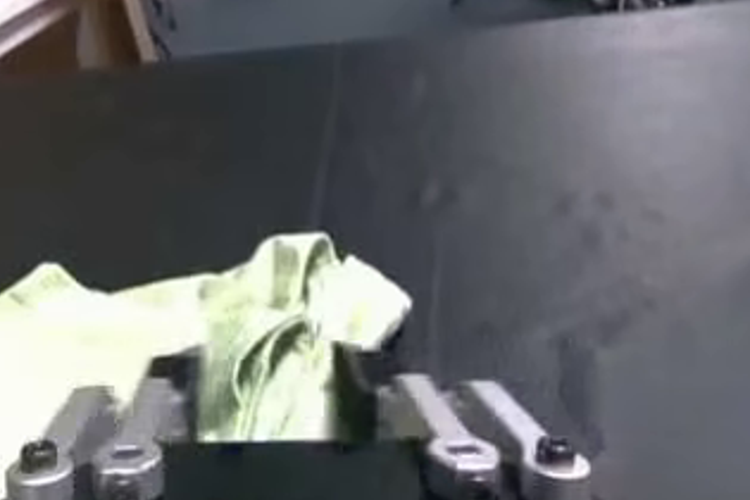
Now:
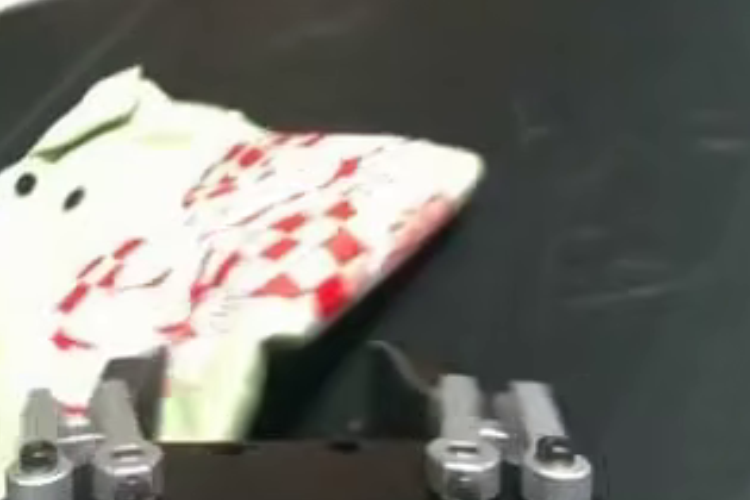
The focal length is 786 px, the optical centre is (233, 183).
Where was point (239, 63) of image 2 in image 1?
out of view
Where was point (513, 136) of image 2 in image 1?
out of view
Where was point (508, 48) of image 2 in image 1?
out of view
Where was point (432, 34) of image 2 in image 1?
out of view
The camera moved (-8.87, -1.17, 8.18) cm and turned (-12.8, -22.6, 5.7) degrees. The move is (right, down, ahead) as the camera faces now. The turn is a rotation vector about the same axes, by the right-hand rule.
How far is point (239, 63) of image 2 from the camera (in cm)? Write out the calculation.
Match in image 1: out of view, so can't triangulate
Estimated depth ≈ 51.7 cm
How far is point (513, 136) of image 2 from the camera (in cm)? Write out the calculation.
Match in image 1: out of view, so can't triangulate
Estimated depth ≈ 31.4 cm
